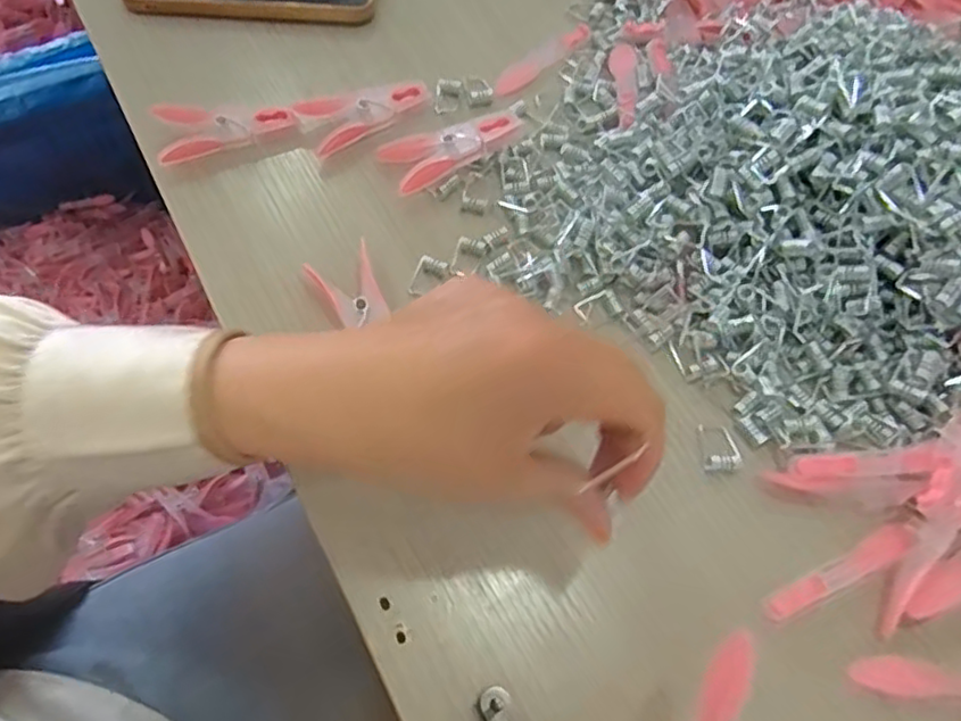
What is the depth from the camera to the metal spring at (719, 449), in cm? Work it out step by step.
Edge pixels: (719, 425), (719, 473)
Actual size parallel to the image plane ~ 2.1 cm
Size in the image = 473 - 425 = 48 px
Focal length ~ 720 px
Depth = focal length * actual size / size in the image = 720 * 2.1 / 48 = 31.5 cm
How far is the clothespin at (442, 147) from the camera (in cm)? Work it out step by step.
Edge pixels: (400, 182), (523, 121)
Actual size parallel to the image plane ~ 7.5 cm
Size in the image = sqrt((523 - 400)**2 + (182 - 121)**2) = 137 px
Depth = focal length * actual size / size in the image = 720 * 7.5 / 137 = 39.4 cm
